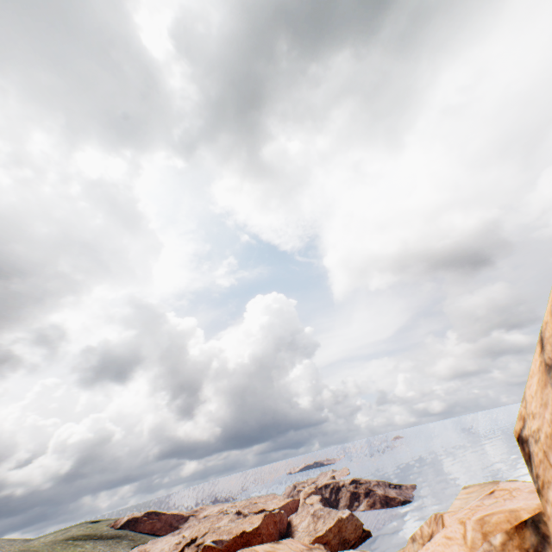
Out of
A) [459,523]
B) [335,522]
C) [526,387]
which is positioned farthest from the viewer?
[335,522]

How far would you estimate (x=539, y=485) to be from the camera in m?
4.45

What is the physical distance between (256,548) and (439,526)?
1192cm

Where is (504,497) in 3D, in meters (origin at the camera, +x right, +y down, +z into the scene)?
(7.26, 7.04, 8.78)

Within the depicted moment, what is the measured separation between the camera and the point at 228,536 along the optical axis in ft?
243

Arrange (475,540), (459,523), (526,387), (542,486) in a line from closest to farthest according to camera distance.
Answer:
(542,486) → (526,387) → (475,540) → (459,523)

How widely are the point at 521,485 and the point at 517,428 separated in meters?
5.99

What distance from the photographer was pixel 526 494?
27.4 ft

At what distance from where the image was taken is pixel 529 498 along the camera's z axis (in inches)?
316

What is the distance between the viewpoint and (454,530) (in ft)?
27.3

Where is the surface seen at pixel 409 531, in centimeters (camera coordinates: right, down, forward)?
(3694, 7088, 7650)

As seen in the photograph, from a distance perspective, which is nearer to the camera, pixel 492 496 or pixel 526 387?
pixel 526 387

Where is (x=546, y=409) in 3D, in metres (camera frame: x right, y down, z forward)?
(4.38, 2.16, 4.47)

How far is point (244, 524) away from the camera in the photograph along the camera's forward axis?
7856 cm

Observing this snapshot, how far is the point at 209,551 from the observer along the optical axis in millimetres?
65688

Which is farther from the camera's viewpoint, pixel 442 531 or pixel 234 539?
pixel 234 539

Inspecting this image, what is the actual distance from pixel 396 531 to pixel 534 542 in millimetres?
105685

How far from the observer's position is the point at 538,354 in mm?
4953

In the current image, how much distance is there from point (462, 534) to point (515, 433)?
16.0 ft

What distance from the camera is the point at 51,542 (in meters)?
77.4

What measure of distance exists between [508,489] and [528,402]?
6.82m

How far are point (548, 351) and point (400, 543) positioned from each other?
9878 cm

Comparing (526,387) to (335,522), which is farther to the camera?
(335,522)
